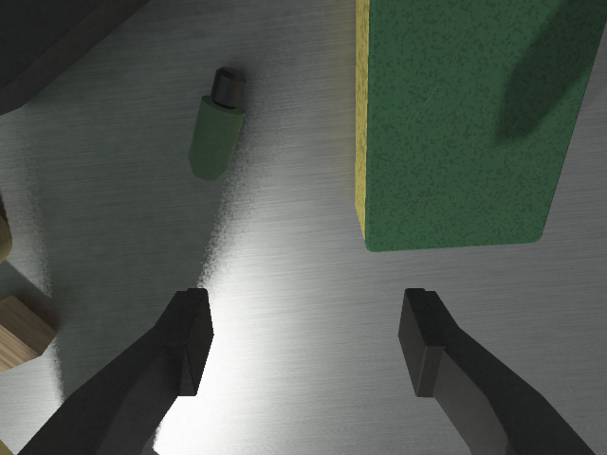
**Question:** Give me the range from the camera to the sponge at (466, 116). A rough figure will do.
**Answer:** Estimated at 13 centimetres.

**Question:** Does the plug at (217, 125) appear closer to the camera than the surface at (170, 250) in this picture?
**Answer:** yes

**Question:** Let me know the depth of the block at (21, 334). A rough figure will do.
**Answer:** Roughly 22 centimetres from the viewpoint.

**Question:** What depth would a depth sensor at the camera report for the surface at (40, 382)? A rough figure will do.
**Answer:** 26 centimetres, roughly.

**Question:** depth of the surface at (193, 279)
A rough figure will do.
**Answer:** The camera is 22 centimetres from the surface at (193, 279).

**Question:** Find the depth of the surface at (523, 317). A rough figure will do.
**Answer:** The depth is 23 centimetres.

